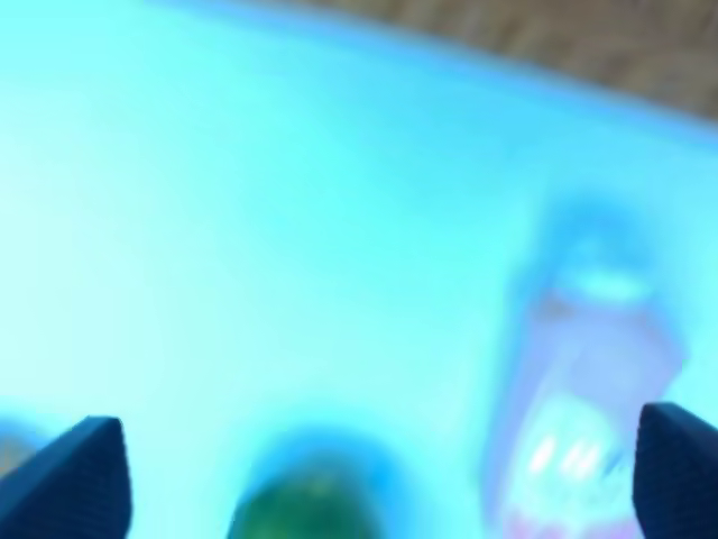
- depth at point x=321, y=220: 9.2 inches
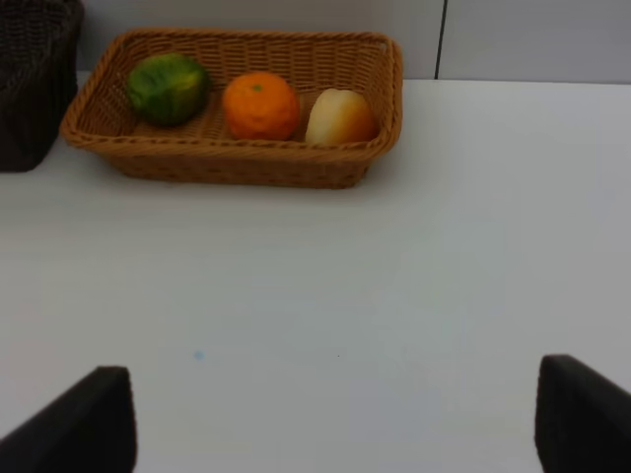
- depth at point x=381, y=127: 20.7 inches
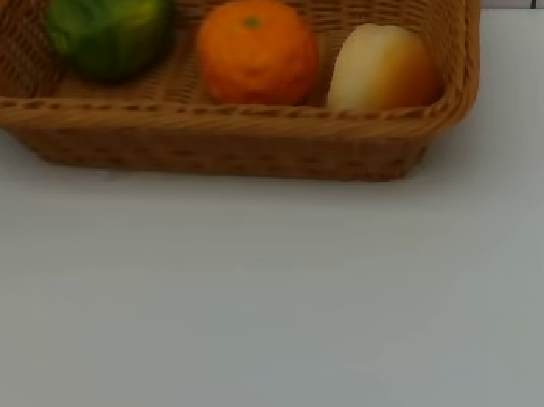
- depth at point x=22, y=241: 21.4 inches
